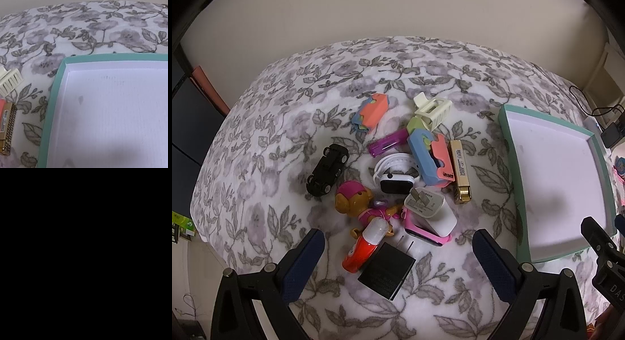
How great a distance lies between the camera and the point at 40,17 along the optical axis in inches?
19.66

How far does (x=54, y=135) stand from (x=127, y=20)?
1.035 feet

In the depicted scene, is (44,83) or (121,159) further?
(44,83)

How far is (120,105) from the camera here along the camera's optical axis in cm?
24.2

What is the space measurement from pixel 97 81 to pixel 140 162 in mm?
142

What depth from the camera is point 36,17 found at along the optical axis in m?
0.510

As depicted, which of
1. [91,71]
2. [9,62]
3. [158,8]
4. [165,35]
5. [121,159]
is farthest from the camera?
[158,8]

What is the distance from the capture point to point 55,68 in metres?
0.324

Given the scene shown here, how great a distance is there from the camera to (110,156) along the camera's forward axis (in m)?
0.197

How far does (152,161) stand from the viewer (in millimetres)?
181

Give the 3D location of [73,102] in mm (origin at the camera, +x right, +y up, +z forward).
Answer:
(-15, -27, 261)

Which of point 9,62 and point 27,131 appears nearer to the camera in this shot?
point 27,131

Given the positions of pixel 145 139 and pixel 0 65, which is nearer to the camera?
pixel 145 139

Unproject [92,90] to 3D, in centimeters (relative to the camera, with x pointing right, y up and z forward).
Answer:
(1.3, -1.0, 26.9)

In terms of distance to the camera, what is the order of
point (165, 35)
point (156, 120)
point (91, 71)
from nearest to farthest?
point (156, 120) < point (91, 71) < point (165, 35)

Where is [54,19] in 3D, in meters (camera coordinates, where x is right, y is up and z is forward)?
(-0.088, 0.181, 0.468)

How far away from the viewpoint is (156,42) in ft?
1.078

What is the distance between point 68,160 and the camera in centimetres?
20.3

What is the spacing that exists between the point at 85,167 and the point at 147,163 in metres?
0.075

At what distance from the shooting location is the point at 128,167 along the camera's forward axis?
183 millimetres

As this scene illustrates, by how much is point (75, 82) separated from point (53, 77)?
0.157 feet

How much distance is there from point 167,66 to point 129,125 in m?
0.128

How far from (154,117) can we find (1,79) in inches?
10.79
